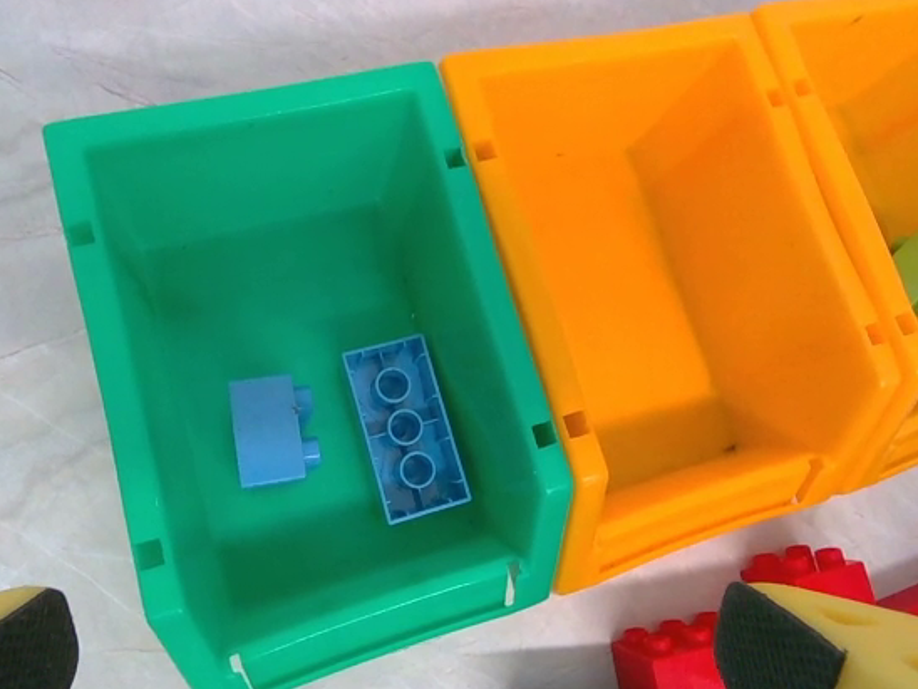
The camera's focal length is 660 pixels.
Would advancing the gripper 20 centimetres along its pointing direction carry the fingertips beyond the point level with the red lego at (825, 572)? Yes
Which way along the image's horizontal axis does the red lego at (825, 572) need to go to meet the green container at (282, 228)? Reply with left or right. Left
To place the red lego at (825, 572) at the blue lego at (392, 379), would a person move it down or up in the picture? Up
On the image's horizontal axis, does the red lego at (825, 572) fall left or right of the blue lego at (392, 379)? Right
